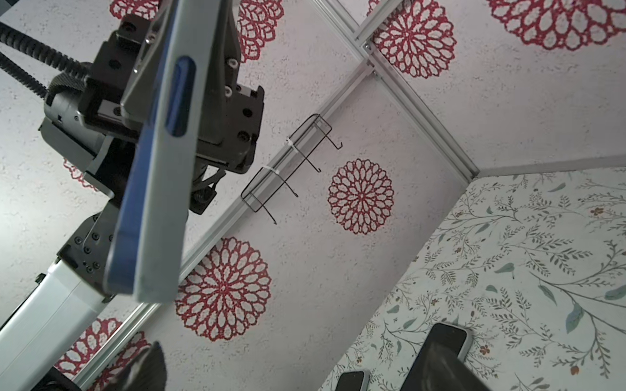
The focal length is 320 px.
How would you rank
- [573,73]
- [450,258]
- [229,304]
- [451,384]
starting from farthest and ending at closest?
[229,304] → [450,258] → [573,73] → [451,384]

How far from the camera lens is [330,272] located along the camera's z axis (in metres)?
0.759

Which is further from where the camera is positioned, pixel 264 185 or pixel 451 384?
pixel 264 185

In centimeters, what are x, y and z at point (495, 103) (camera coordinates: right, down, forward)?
(35.7, -17.0, 64.2)

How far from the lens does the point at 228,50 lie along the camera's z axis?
0.603 ft

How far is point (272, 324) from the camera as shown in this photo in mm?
722

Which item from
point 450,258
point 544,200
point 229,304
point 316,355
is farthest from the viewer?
point 316,355

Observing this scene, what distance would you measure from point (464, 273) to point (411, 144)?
33.7 centimetres

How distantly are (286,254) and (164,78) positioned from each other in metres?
0.664

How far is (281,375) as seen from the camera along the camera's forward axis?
0.727 meters

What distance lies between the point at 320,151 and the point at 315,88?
14.0 cm

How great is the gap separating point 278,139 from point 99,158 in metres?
0.497

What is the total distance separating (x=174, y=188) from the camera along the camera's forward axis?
3.29 inches

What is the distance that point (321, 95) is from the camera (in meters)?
0.751

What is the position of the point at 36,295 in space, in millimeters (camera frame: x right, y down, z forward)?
(-241, 81, 269)

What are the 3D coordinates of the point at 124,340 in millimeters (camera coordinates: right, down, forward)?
(-374, 268, 622)

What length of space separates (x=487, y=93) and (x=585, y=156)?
0.193 meters

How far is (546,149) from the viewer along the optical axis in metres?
0.638

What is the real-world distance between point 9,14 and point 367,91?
759mm

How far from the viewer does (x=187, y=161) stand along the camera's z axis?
86mm

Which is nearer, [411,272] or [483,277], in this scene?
[483,277]

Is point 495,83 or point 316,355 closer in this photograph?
point 495,83

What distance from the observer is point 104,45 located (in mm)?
178
